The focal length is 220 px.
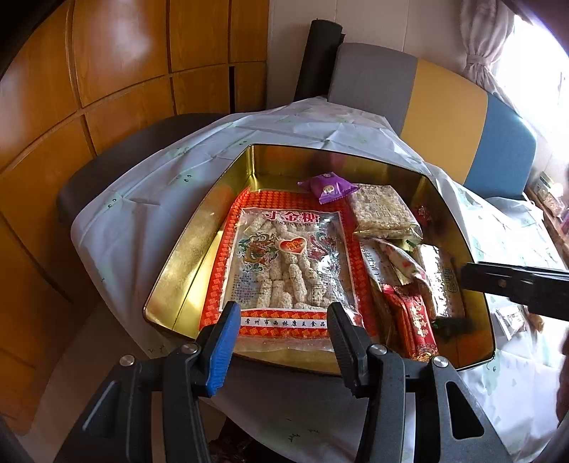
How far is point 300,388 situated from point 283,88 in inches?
57.95

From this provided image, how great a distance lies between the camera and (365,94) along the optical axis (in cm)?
74.9

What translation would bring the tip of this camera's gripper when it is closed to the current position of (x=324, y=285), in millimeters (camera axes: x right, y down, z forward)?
(36, -3, 53)

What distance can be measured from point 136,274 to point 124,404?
0.194 m

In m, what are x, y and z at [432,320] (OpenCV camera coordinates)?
(0.133, 0.063, 0.154)

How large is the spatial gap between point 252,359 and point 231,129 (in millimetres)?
508

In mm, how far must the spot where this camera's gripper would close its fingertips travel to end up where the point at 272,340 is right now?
42

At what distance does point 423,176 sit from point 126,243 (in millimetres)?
423

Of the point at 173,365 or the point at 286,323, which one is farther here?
the point at 286,323

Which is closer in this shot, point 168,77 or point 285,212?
point 285,212

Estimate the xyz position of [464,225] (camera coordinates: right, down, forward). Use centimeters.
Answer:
(28.4, -3.6, 25.2)

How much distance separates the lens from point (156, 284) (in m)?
0.138

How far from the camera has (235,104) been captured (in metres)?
0.989

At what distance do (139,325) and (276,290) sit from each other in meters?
0.141

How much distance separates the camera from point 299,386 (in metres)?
0.145

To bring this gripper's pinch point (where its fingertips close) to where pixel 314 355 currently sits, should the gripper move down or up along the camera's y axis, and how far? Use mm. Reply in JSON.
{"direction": "down", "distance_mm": 45}

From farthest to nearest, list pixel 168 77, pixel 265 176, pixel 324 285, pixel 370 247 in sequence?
pixel 168 77 > pixel 265 176 > pixel 370 247 > pixel 324 285

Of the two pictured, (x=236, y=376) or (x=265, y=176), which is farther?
(x=265, y=176)

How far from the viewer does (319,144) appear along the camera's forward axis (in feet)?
1.354

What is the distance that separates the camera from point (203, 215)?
20.5 cm

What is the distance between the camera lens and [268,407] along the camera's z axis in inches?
5.30

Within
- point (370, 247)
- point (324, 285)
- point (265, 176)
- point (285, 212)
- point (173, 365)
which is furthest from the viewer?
point (265, 176)

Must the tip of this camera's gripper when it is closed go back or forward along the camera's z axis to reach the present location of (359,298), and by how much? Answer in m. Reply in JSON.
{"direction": "forward", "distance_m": 0.049}

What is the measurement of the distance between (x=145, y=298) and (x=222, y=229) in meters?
0.115

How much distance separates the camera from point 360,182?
11.92 inches

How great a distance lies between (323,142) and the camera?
41.7 centimetres

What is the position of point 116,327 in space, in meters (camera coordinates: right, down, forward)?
(-0.662, 0.312, 0.645)
